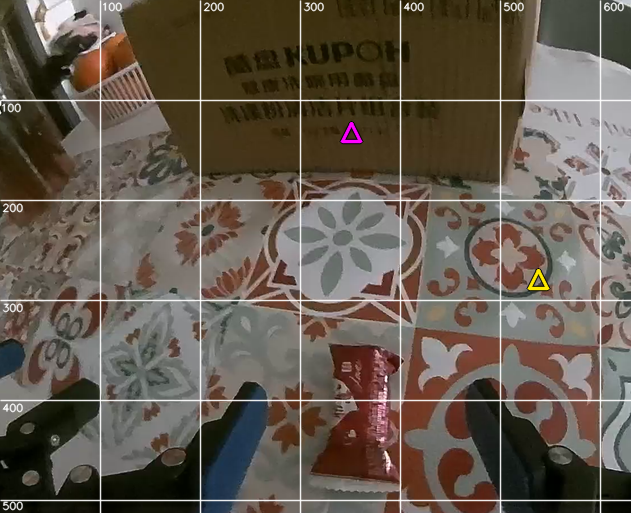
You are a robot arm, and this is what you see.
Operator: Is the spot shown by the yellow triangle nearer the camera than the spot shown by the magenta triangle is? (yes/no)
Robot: yes
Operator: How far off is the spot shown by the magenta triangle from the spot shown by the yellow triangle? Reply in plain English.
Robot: 5.3 in
